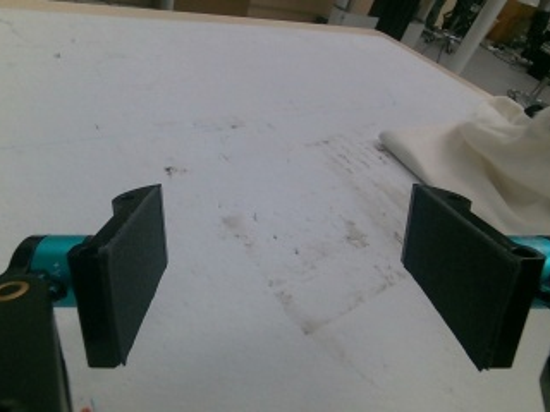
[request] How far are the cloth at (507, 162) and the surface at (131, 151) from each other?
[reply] 0.270 m
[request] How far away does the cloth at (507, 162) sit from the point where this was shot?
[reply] 0.289 m
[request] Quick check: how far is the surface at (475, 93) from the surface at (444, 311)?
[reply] 0.541 m
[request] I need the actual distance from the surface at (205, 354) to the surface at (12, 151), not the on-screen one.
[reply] 0.152 m
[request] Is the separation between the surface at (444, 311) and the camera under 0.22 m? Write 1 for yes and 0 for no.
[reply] 1
